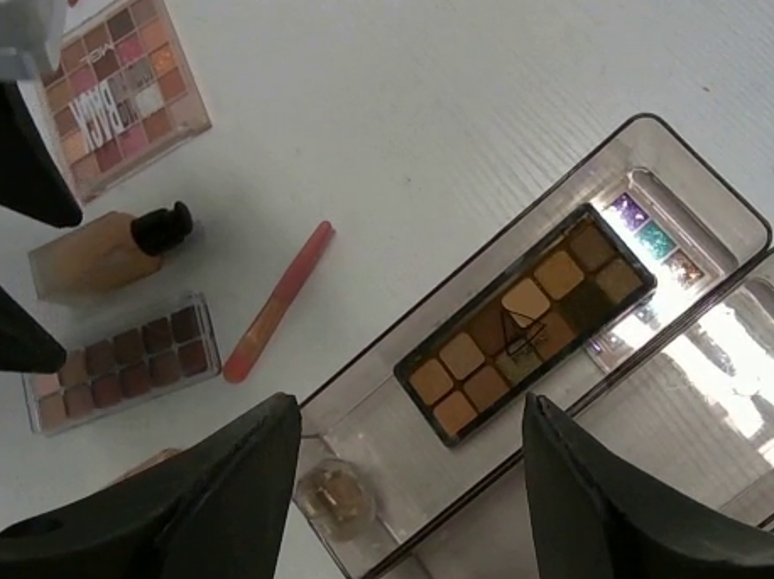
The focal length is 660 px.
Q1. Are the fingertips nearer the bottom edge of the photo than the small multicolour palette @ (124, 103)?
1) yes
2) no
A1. 1) yes

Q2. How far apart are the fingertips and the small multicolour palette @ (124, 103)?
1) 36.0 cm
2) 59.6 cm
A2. 1) 36.0 cm

